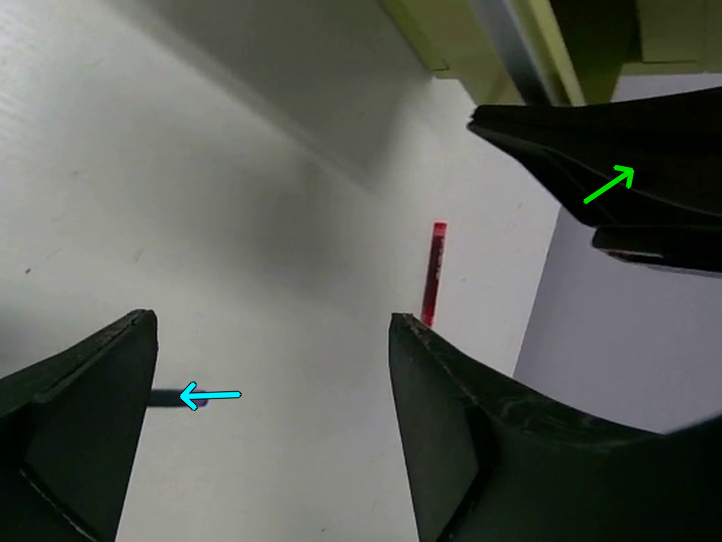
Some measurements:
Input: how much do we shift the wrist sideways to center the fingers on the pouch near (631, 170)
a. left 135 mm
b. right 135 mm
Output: b.
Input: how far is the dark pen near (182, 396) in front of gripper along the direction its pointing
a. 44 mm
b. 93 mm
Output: a.
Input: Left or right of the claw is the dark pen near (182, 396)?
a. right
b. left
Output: b.
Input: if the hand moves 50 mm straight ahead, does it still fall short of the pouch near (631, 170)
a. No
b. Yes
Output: b.
